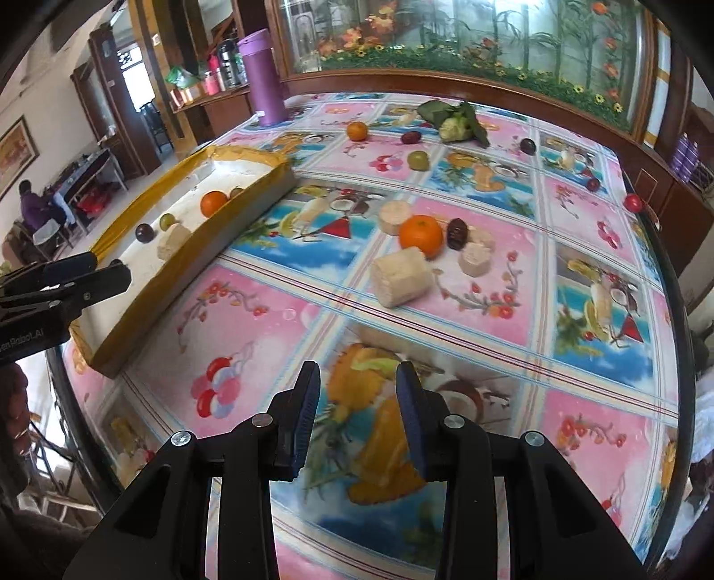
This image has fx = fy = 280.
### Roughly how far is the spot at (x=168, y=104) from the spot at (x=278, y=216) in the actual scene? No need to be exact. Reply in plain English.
The distance is about 2321 millimetres.

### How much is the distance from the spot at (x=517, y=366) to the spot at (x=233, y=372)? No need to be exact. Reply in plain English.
Around 189 millimetres, point to point.

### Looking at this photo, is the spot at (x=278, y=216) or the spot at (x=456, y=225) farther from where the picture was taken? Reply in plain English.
That's the spot at (x=278, y=216).

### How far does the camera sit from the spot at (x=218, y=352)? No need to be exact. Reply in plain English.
Looks like 180 millimetres.

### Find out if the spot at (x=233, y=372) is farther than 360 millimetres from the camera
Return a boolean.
false

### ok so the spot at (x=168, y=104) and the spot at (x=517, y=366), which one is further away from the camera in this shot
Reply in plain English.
Farther: the spot at (x=168, y=104)

